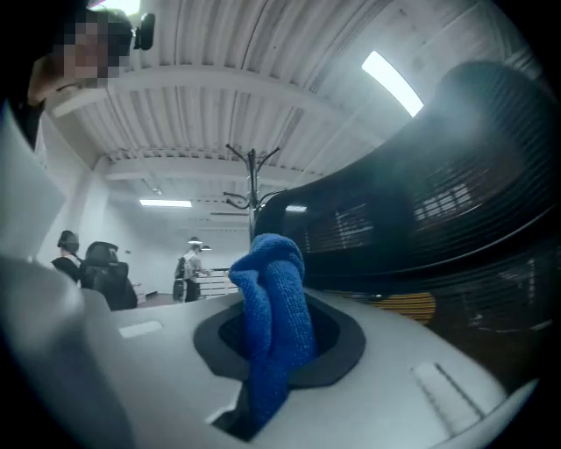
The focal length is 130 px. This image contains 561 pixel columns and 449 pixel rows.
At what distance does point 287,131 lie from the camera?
185.2 cm

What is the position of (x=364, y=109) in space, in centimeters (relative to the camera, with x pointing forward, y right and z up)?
(130.3, 112.4, 155.1)

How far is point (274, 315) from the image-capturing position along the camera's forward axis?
71mm

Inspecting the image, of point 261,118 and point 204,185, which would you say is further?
point 204,185

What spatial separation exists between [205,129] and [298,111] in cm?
138.5

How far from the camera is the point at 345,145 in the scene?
2.084 meters

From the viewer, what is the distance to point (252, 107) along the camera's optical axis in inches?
55.02

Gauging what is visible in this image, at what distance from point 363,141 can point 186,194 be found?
172.85 inches

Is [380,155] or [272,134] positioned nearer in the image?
[380,155]

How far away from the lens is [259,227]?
22.3cm

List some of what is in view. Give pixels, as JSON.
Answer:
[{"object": "cloth", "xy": [273, 324]}]

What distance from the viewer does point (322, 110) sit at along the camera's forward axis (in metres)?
1.276

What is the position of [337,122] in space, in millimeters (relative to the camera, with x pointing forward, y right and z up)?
(1431, 727, 1324)

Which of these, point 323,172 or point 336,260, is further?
point 323,172

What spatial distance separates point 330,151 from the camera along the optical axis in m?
2.254

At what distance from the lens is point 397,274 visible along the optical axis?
0.091 m

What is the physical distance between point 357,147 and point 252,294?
2899 millimetres

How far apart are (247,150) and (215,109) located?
89.6 cm
